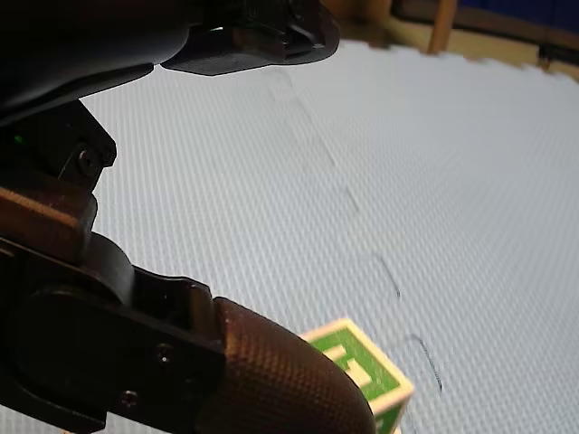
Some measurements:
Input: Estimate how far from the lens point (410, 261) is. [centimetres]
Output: 29.6cm
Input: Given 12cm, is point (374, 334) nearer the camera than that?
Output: no
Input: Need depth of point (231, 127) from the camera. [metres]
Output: 0.385m
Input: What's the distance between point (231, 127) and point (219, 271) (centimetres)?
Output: 13.9cm
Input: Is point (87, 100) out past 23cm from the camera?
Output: yes
